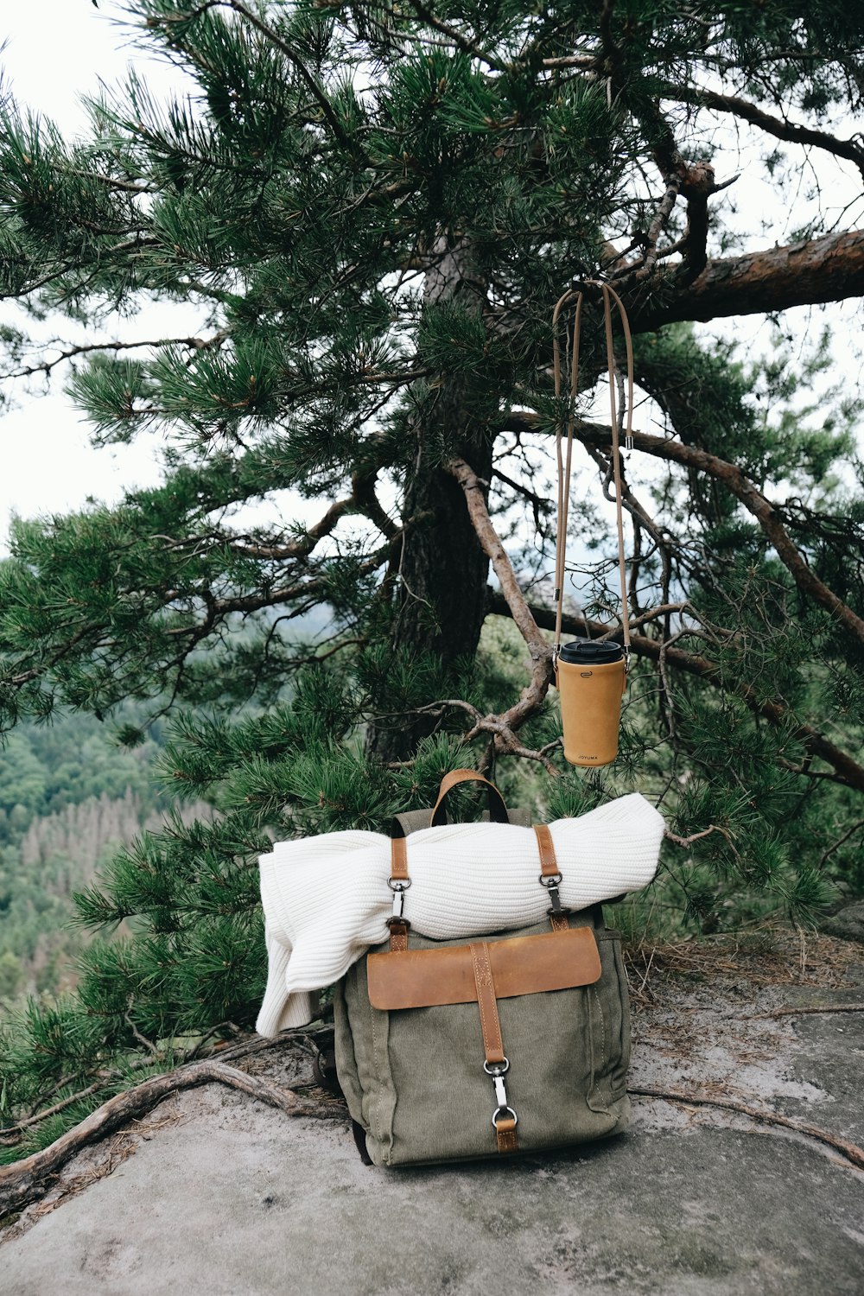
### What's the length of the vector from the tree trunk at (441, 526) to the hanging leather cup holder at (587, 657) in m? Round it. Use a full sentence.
The hanging leather cup holder at (587, 657) lies at a distance from the tree trunk at (441, 526) of about 1.0 m.

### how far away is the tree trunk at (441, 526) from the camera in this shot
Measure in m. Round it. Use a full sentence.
The tree trunk at (441, 526) appears at a camera distance of 2.3 m.

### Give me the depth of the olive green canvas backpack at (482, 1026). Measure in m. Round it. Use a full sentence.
Along the camera's viewing axis, the olive green canvas backpack at (482, 1026) is 1.3 m out.

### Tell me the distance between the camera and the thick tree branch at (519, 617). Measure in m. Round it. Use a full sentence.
From where the picture was taken, the thick tree branch at (519, 617) is about 1.7 m away.

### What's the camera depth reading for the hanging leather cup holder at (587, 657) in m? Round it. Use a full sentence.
The hanging leather cup holder at (587, 657) is at a depth of 1.4 m.

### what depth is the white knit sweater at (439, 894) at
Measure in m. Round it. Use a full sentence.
From the viewpoint of this photo, the white knit sweater at (439, 894) is 1.3 m away.

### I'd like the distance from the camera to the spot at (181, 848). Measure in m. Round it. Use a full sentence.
The spot at (181, 848) appears at a camera distance of 1.6 m.

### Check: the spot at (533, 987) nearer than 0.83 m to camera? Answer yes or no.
no

